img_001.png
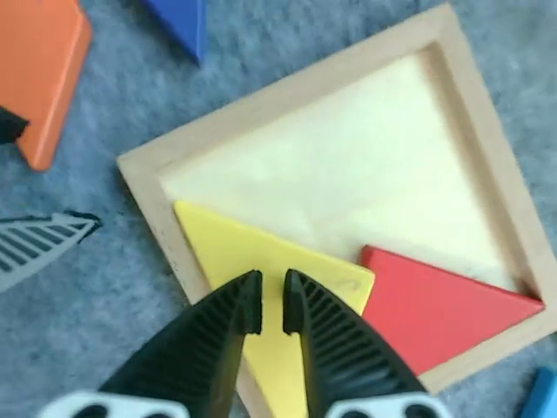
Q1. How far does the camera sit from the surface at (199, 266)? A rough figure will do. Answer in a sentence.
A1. The depth is 13 cm.

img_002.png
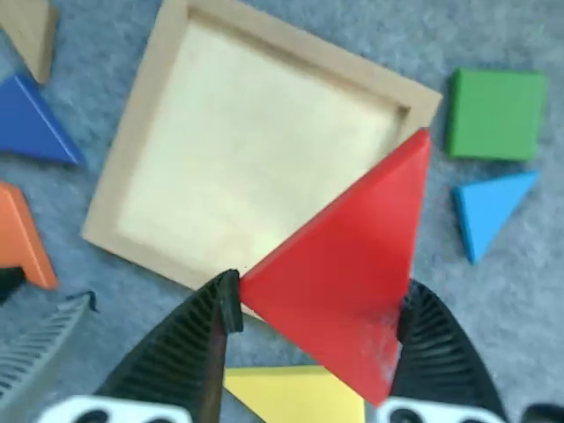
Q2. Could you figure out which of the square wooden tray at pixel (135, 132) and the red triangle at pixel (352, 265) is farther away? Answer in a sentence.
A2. The more distant is the square wooden tray.

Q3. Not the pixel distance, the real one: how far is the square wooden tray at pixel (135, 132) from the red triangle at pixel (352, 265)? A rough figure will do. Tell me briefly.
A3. Around 12 cm.

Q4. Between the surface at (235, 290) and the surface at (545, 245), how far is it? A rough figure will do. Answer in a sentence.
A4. The distance is about 14 cm.

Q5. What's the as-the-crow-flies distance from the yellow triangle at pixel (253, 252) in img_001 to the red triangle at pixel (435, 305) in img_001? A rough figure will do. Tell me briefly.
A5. About 6 cm apart.

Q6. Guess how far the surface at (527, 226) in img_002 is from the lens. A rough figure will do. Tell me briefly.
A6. 17 cm, roughly.

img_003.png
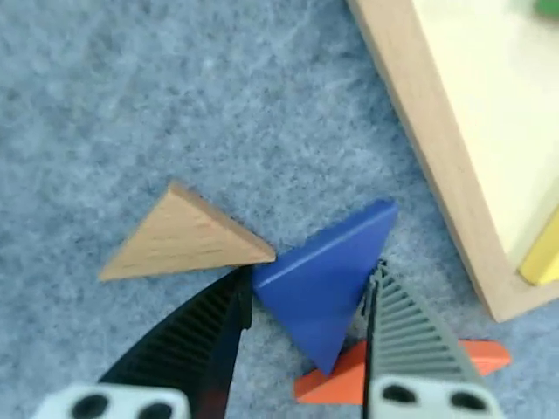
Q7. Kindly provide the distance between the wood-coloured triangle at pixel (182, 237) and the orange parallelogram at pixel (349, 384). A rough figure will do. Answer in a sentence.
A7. I'd say 8 cm.

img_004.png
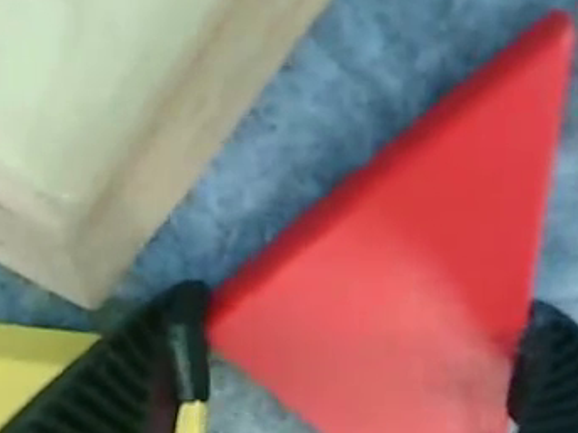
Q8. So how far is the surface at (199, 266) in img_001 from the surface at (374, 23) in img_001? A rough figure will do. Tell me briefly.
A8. Around 10 cm, point to point.

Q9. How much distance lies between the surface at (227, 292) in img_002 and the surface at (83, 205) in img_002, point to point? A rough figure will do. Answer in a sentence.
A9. That's roughly 12 cm.

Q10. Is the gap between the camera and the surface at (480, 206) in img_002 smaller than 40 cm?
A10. yes

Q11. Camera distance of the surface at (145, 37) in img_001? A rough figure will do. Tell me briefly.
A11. Maybe 13 cm.

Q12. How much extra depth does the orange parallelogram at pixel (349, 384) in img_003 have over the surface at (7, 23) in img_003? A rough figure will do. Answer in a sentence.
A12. The gap is 5 cm.

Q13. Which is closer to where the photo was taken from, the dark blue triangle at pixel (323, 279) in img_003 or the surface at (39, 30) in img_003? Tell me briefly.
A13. The surface at (39, 30) in img_003.

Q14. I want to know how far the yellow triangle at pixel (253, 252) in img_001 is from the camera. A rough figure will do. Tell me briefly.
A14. Looks like 13 cm.

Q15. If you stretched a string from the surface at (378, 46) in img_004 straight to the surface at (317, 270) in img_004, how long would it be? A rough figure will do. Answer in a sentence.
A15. They're about 3 cm apart.

